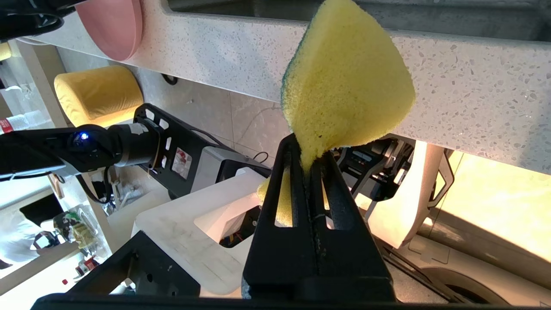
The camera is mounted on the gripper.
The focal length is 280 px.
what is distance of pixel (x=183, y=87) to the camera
approx. 1915mm
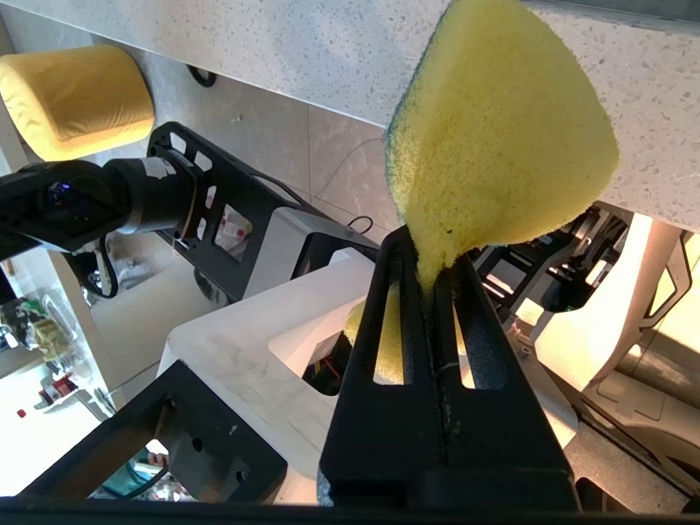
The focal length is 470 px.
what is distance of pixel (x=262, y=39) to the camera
approx. 407mm
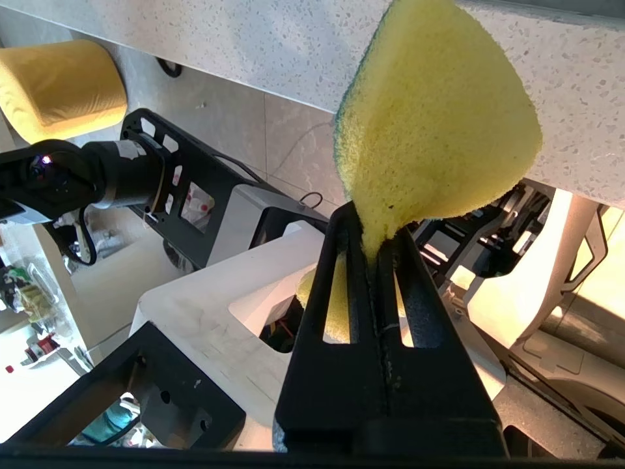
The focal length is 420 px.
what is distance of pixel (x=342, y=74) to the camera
approx. 341mm
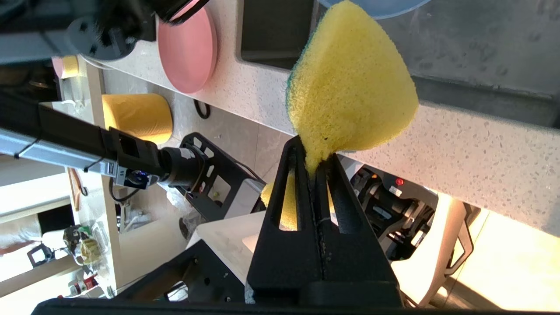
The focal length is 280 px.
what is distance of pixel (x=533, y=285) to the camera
approx. 1013mm
